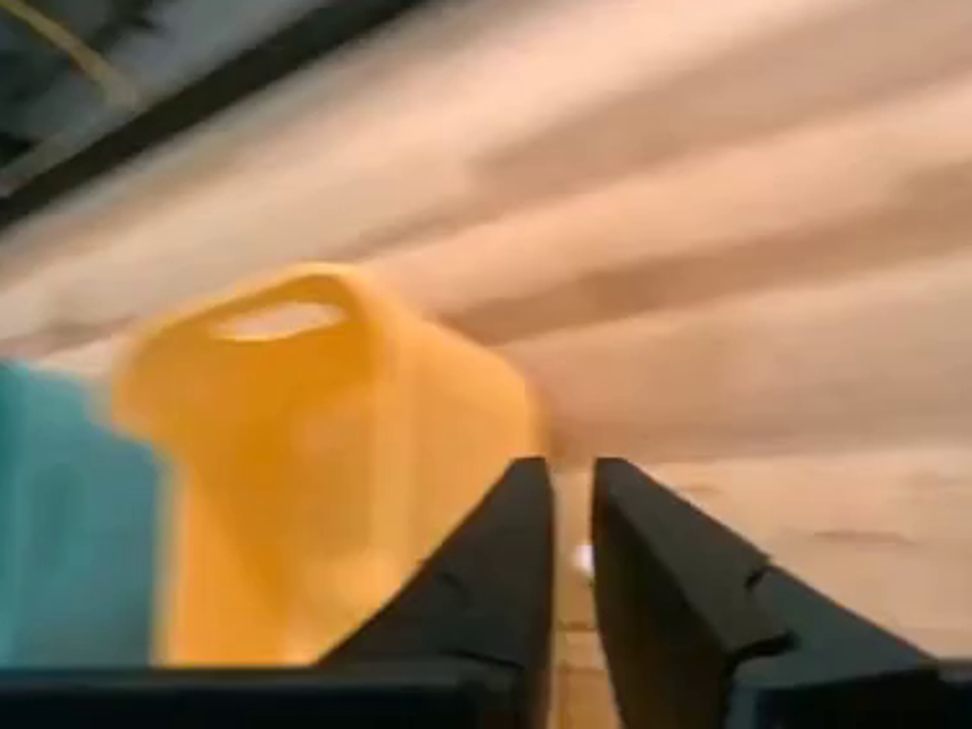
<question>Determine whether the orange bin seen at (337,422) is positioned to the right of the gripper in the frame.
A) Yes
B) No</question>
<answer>B)</answer>
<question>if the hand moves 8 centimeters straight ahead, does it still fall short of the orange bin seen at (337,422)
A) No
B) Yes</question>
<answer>B)</answer>
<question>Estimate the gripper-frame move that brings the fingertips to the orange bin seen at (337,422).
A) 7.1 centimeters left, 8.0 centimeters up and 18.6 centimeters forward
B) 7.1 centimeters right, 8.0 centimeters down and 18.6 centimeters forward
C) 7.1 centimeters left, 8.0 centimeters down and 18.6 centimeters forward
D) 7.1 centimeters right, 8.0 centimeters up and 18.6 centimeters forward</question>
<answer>C)</answer>
